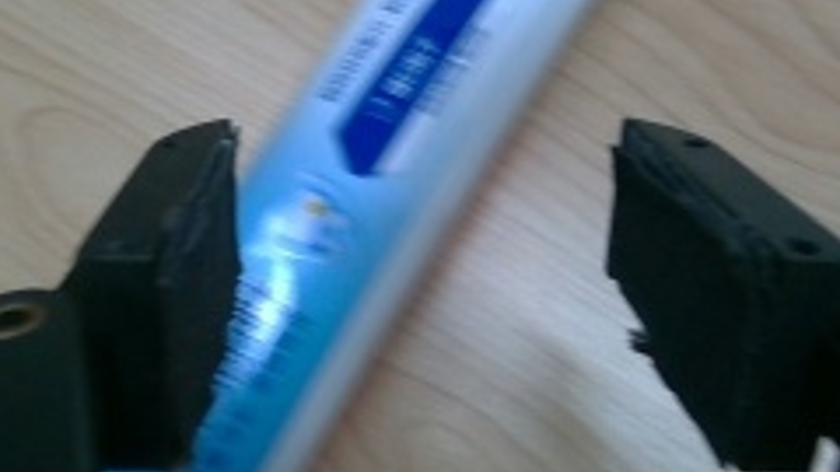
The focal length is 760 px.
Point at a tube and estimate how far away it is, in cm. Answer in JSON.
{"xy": [460, 64], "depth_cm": 14.9}
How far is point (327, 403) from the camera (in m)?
0.13
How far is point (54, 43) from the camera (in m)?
0.20
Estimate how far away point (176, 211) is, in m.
0.08
